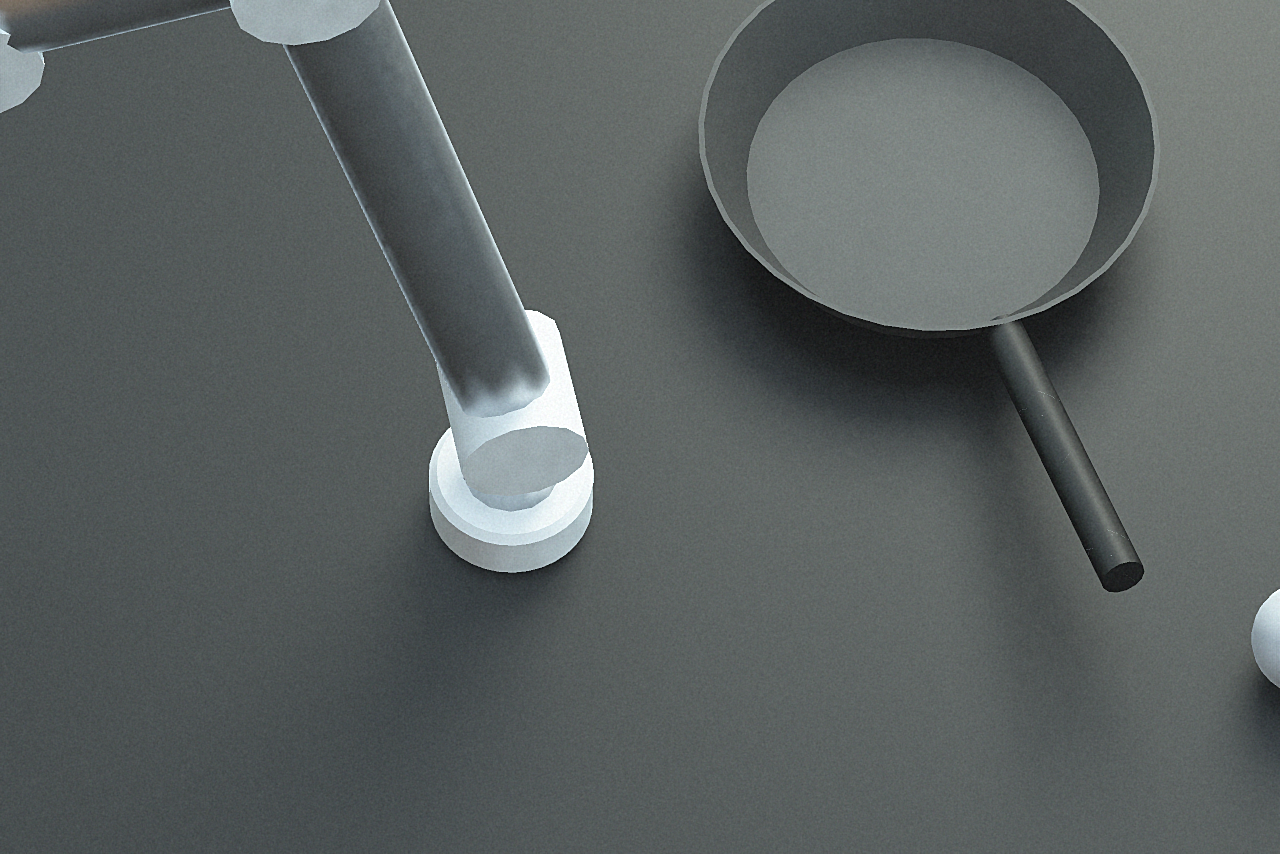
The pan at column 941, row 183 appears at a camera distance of 2.35 metres.
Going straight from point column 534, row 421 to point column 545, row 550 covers 0.11 metres.
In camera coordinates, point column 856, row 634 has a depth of 2.21 metres.
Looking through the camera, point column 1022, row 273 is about 2.32 metres away.
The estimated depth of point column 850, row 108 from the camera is 2.37 metres.
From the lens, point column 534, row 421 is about 2.12 metres away.
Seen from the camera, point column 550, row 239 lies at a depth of 2.33 metres.
